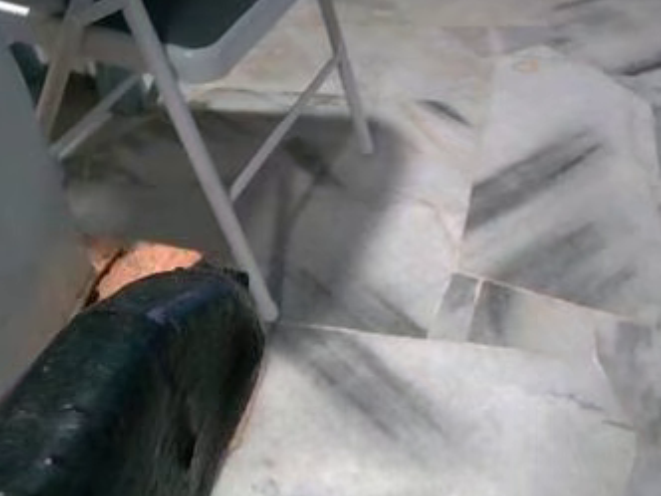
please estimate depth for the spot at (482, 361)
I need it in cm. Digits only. 105
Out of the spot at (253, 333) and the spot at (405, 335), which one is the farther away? spot at (405, 335)
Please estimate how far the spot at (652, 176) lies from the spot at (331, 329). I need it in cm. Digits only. 63
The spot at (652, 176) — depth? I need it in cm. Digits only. 132
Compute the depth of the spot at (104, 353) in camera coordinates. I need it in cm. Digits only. 7
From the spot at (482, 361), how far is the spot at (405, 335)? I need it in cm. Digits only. 11
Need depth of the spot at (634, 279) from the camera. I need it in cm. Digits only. 115
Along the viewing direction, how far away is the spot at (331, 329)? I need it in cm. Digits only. 110
